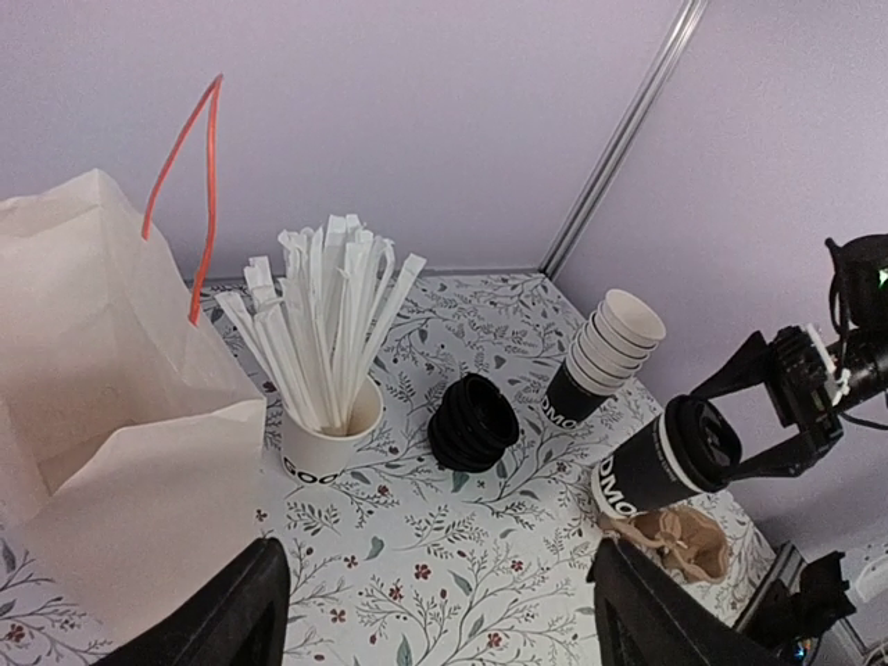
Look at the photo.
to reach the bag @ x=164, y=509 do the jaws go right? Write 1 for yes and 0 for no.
0
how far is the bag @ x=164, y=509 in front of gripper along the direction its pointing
53 mm
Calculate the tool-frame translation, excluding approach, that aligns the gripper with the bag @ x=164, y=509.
left 116 mm, then down 54 mm
